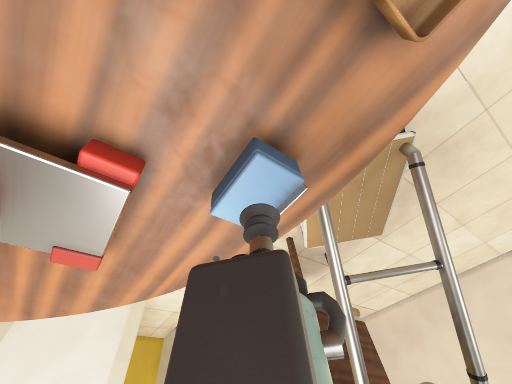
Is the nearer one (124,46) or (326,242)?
(124,46)

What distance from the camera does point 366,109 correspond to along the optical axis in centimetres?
21.2

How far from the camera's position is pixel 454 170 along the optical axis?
1.285 meters

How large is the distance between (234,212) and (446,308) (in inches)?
117.12

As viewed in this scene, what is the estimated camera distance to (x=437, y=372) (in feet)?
6.810

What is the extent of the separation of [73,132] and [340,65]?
0.799ft

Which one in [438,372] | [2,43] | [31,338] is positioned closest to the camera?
[2,43]

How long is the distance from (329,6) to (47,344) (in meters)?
2.077

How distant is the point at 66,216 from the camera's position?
21.9cm

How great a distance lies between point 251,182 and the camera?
212mm

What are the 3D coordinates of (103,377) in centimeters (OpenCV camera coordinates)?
(-96.4, 117.2, 139.0)

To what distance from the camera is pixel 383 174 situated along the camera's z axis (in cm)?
106.9

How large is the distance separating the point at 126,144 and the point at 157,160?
0.101 feet

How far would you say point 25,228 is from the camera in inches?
8.85

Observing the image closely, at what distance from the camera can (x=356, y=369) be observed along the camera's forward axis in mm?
829

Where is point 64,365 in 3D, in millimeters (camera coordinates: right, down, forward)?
(-1157, 1049, 1330)

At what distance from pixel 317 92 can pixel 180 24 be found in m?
0.120

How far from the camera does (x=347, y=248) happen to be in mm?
1724

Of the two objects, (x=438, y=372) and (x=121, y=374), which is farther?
(x=438, y=372)

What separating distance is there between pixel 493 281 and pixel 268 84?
296.2 cm

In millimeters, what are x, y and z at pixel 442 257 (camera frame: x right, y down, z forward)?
(726, 255, 856)

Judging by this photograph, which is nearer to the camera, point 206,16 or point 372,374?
point 206,16

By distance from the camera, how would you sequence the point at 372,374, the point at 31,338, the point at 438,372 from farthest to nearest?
the point at 438,372 → the point at 31,338 → the point at 372,374
